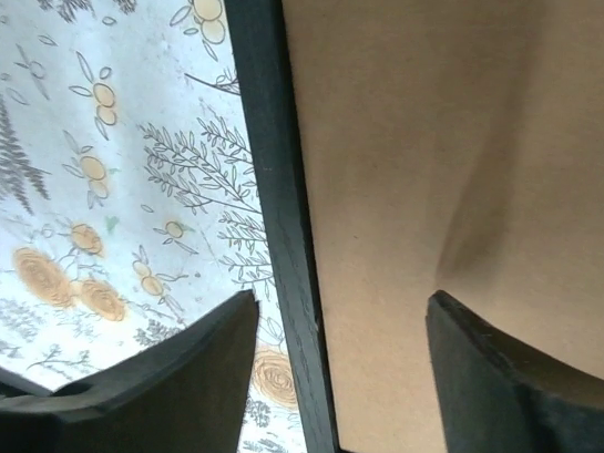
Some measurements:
Input: Could you check which is nearer to the camera, the surface at (x=549, y=368) or the surface at (x=405, y=192)?
A) the surface at (x=549, y=368)
B) the surface at (x=405, y=192)
Output: A
Input: Could you check which is nearer to the camera, the surface at (x=362, y=35) or the surface at (x=289, y=230)?
A) the surface at (x=289, y=230)
B) the surface at (x=362, y=35)
Output: B
Input: Could you check which is nearer to the camera, the surface at (x=49, y=7) or the surface at (x=40, y=213)?
A) the surface at (x=40, y=213)
B) the surface at (x=49, y=7)
Output: B
